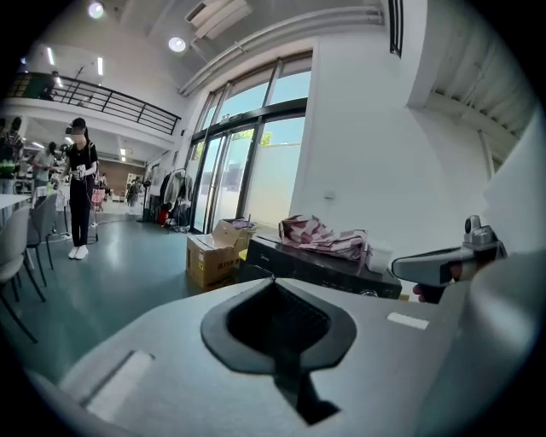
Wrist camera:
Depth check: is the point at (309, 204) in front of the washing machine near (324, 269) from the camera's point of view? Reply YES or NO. NO
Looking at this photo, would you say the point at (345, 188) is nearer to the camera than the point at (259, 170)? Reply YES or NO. YES
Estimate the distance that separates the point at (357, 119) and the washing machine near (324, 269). 1.56 metres
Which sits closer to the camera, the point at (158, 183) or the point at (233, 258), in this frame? the point at (233, 258)
